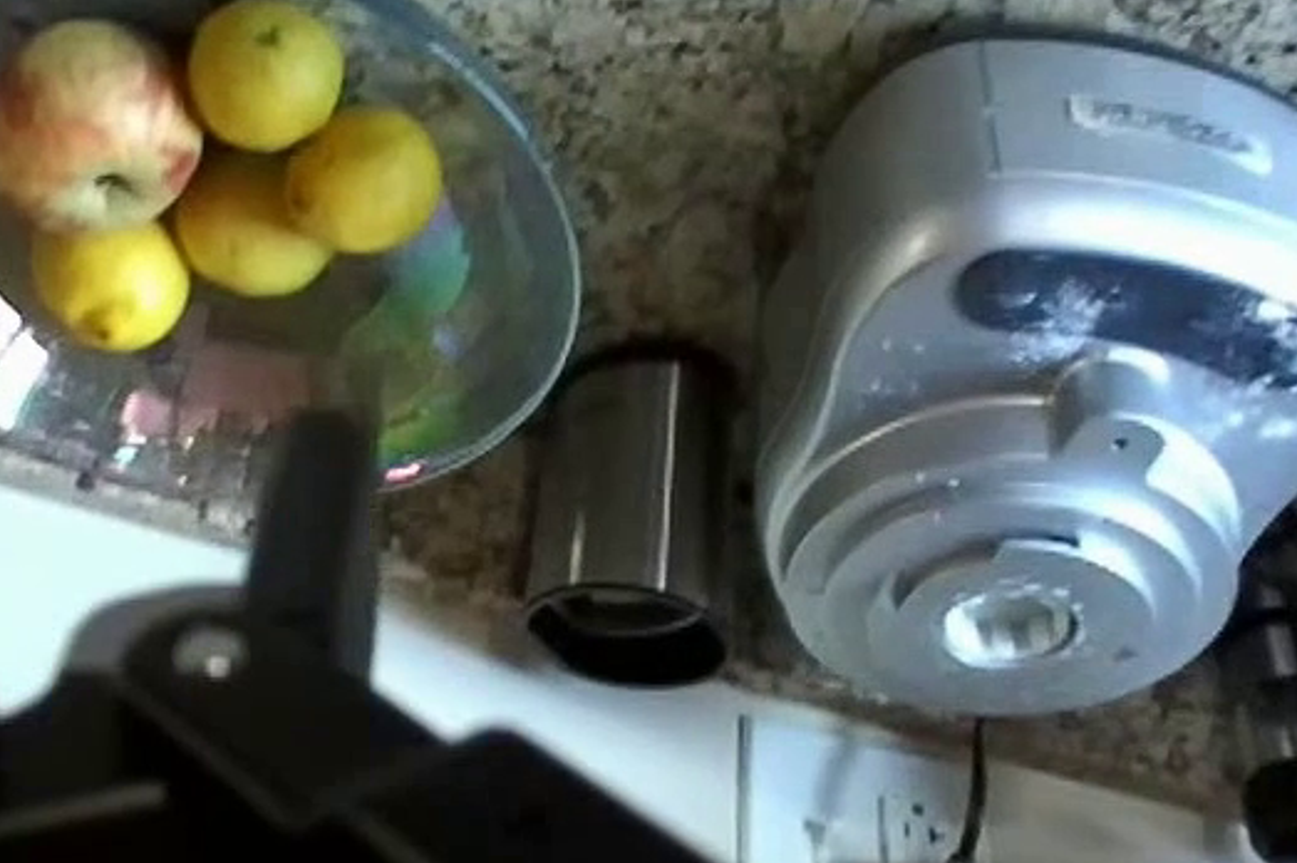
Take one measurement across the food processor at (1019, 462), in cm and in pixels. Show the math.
Real size ~ 28.0 cm
Edge pixels: (918, 711), (1184, 56)
Size in pixels = sqrt((1184 - 918)**2 + (711 - 56)**2) = 707 px
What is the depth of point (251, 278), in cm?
75.7
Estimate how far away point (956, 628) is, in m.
0.702
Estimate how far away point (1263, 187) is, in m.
0.646
